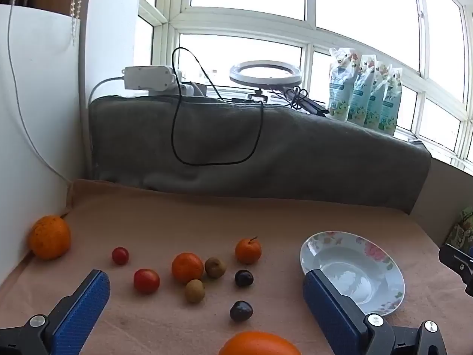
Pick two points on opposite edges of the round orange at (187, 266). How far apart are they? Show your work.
Actual span ≈ 4.1 cm
Opposite edges: (171, 272), (202, 262)
Span in the image = √((202 - 171)² + (272 - 262)²) = 33 px
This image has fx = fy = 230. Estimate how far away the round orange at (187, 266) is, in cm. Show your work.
Depth = focal length × actual span / span in the image = 230 × 4.1 / 33 = 28.6 cm
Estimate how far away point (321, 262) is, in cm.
31.0
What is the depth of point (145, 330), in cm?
21.7
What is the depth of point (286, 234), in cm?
38.1
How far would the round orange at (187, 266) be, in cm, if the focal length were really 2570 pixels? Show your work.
Depth = focal length × actual span / span in the image = 2570 × 4.1 / 33 = 319.3 cm
